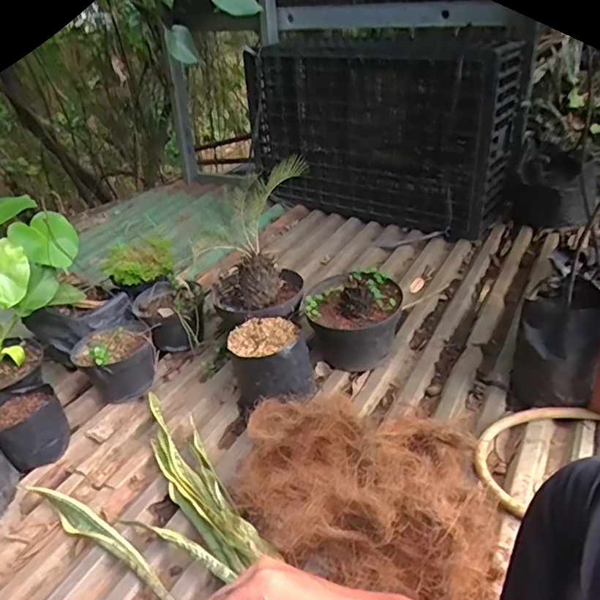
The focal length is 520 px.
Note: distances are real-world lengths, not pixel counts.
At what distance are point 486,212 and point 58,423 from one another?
1.314 metres

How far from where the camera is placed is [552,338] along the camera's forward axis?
2.912 feet

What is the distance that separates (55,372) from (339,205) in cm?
106.7

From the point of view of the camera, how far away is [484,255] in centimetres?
158.9

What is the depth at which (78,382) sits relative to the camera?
1.212 metres

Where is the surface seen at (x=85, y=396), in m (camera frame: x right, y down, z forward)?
(-0.487, 0.220, 1.178)

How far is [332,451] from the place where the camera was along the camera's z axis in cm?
81.9

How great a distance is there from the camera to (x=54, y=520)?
902 mm

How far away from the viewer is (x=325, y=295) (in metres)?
1.161

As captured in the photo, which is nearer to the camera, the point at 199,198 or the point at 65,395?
the point at 65,395

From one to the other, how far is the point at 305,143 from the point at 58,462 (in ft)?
4.354

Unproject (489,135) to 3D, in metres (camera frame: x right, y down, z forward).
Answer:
(0.502, -0.436, 1.374)

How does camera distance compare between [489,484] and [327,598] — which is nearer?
[327,598]

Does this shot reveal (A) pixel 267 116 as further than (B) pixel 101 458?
Yes

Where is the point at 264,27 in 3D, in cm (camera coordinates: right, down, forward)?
(-12.3, -94.2, 179.6)

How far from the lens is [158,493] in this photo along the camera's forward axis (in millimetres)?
923

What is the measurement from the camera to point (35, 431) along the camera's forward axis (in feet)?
3.205

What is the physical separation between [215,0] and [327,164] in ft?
2.235

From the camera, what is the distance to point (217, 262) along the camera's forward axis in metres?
1.639

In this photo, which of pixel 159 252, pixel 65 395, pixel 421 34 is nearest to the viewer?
pixel 65 395

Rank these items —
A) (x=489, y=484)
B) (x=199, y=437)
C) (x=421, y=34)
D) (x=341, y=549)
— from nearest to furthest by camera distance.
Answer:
(x=341, y=549) → (x=489, y=484) → (x=199, y=437) → (x=421, y=34)

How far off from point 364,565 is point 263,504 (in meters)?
0.173

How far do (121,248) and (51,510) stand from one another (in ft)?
2.266
